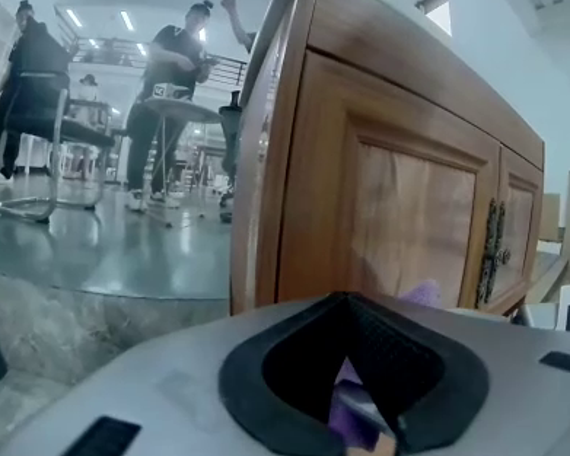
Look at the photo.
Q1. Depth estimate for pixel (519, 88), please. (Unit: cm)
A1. approx. 117.1 cm

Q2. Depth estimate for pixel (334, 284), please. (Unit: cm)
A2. approx. 15.3 cm

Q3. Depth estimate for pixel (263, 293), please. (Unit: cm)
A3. approx. 13.5 cm

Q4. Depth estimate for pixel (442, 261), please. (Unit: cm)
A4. approx. 19.2 cm

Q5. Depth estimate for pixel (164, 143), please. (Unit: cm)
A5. approx. 141.5 cm

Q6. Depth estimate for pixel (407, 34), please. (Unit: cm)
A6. approx. 12.1 cm

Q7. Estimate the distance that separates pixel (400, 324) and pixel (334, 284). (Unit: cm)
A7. approx. 8.0 cm

